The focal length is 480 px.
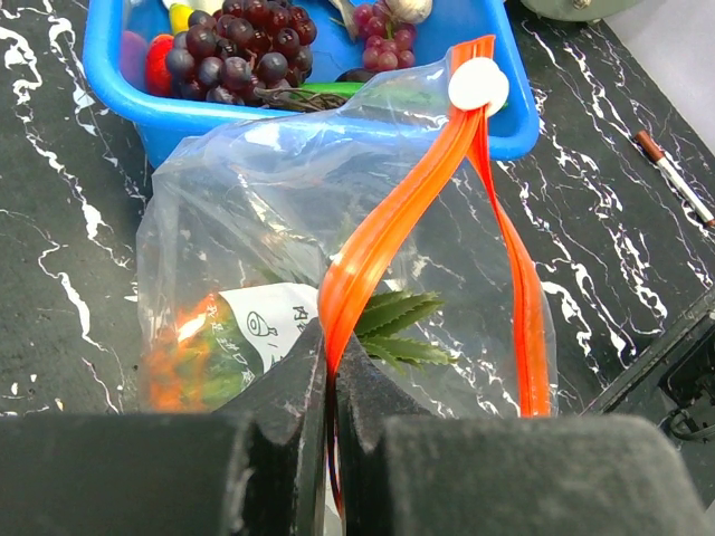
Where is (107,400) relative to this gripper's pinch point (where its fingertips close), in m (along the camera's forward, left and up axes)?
(0.164, 0.158, -0.068)

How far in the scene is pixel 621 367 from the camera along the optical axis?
0.476 metres

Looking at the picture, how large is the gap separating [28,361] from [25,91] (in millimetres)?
216

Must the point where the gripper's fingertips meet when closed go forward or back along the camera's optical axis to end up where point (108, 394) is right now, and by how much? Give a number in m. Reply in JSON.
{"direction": "forward", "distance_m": 0.165}

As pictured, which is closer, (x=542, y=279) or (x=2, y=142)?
(x=2, y=142)

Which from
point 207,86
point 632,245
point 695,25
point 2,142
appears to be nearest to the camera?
point 207,86

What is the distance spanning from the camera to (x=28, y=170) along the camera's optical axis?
1.140ft

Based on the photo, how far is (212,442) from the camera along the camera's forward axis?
0.038 m

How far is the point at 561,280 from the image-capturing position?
1.605 feet

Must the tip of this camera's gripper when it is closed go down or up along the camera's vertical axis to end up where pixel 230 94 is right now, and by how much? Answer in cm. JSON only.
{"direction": "up", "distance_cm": 13.8}

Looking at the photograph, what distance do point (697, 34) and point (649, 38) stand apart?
0.185 ft

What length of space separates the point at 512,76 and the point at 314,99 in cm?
15.8

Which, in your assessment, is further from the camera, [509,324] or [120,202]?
[509,324]

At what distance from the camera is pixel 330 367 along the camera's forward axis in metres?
0.115

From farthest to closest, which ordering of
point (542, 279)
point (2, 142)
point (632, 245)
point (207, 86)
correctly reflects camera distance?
point (632, 245) > point (542, 279) > point (2, 142) > point (207, 86)

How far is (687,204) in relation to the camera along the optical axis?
1.989ft

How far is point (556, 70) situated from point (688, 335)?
1.136ft

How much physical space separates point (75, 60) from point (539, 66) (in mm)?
512

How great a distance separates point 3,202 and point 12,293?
69 mm

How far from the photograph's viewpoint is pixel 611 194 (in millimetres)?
564

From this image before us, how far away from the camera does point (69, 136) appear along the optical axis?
1.205 ft

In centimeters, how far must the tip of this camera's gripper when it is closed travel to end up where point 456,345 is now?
29.1

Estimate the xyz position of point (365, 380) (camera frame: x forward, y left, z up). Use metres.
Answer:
(0.097, -0.002, -0.023)

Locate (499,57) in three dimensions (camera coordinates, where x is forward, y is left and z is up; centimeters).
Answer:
(39.2, -11.4, 16.9)

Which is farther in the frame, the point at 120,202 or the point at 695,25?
the point at 695,25

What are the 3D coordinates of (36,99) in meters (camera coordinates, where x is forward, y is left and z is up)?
(0.369, 0.254, 0.133)

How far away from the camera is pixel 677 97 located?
0.682 metres
